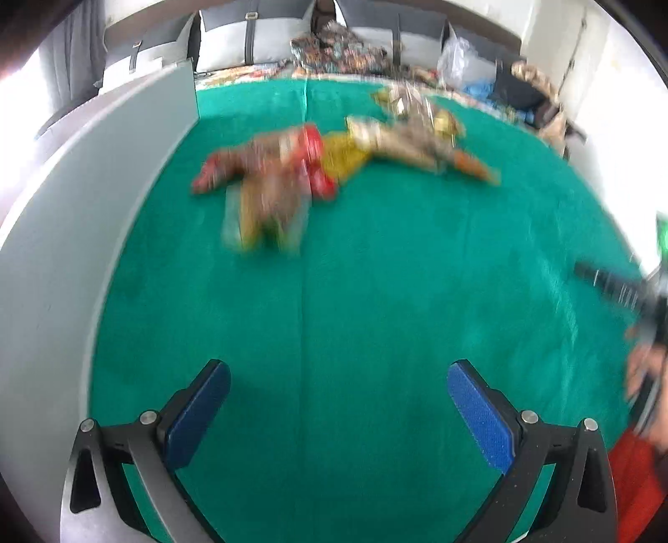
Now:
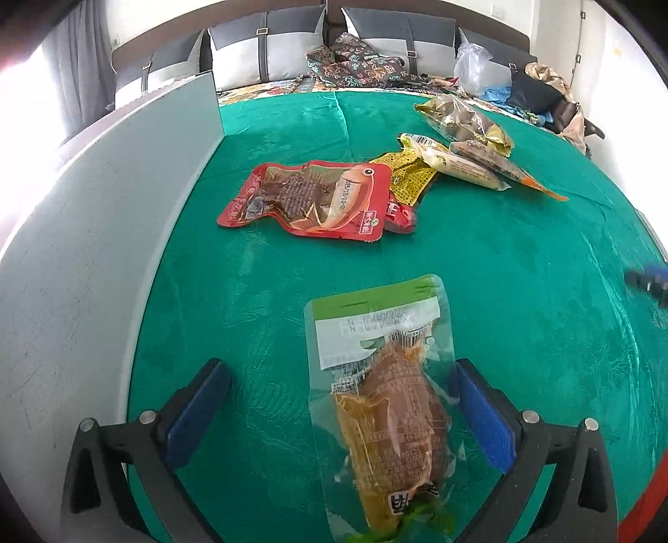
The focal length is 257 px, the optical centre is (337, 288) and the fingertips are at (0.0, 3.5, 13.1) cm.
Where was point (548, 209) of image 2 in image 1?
[489, 193]
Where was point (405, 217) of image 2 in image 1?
[329, 189]
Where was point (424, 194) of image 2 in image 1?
[357, 171]
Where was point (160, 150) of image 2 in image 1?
[140, 133]
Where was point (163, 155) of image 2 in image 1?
[142, 137]
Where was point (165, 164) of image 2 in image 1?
[144, 145]
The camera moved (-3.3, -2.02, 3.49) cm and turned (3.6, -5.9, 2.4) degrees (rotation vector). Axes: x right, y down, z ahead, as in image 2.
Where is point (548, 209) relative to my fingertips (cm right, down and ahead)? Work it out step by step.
In image 1: (489, 193)
Lens distortion: too large to triangulate
Depth by eye ≈ 19.8 cm
Right of the camera ≈ 22.8 cm
Down from the camera ≈ -8.5 cm
From the fingertips = (right, down, depth) − fingertips = (22.8, -8.5, 19.8) − (0.0, 3.5, 13.1) = (22.8, -12.0, 6.7) cm
Is that point where the fingertips would close? no
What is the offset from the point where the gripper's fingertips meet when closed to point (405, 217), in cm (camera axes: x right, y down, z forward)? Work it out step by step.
In image 1: (329, 189)
Lens distortion: too large to triangulate
Depth by eye ≈ 16.2 cm
Right of the camera ≈ 4.5 cm
Down from the camera ≈ -4.7 cm
From the fingertips = (right, down, depth) − fingertips = (4.5, -4.7, 16.2) − (0.0, 3.5, 13.1) = (4.5, -8.2, 3.1) cm
Is that point where the fingertips would close? no
